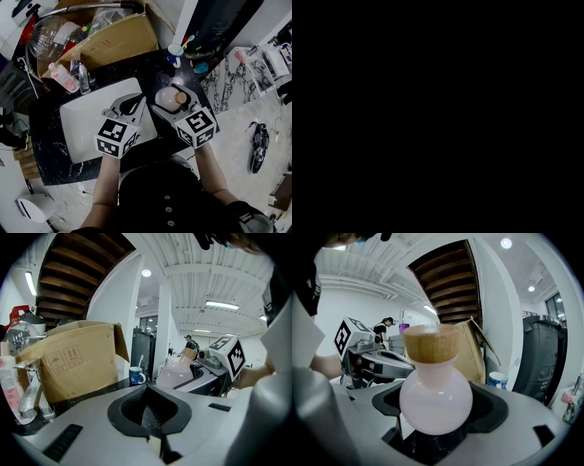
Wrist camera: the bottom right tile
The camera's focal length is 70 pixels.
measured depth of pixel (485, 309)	52.4 inches.
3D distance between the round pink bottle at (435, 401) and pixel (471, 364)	11.5 inches.
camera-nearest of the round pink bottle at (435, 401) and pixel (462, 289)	The round pink bottle at (435, 401).
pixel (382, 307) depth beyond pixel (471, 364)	50.5 inches.
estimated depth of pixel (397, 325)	86.0 inches.
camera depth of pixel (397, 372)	4.3 inches.
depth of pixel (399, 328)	35.5 inches.
